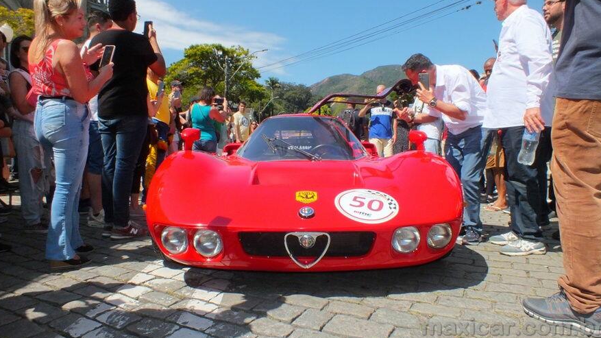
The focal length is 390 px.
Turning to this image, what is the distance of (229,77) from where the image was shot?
154ft

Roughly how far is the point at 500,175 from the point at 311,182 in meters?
4.05

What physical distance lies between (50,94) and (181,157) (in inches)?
35.6

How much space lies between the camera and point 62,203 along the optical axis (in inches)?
102

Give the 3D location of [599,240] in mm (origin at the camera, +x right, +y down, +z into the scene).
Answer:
(1372, 331, 1805)

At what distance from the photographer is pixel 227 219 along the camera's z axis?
210 cm

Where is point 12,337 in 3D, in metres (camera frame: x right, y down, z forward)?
(-1.27, 0.74, 1.74)

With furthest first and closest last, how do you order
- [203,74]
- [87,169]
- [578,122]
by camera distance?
1. [203,74]
2. [87,169]
3. [578,122]

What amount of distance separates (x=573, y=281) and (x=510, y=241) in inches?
59.0

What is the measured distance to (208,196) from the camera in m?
2.30

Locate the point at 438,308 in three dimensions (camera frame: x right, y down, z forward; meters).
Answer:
(0.71, 0.72, 2.04)

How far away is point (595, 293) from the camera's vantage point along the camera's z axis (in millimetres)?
1799

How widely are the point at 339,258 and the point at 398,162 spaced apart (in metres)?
1.04

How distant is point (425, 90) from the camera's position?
11.7 ft

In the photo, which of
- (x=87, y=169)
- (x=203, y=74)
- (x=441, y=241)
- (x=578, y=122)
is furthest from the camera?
(x=203, y=74)

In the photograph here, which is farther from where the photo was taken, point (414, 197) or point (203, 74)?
point (203, 74)

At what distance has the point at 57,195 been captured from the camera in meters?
2.60

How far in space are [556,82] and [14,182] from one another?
742 centimetres

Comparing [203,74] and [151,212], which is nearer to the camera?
[151,212]

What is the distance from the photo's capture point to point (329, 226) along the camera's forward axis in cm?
205

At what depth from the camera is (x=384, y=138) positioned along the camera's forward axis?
8.11 m

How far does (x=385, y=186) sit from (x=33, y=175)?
3.29m

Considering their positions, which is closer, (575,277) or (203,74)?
(575,277)
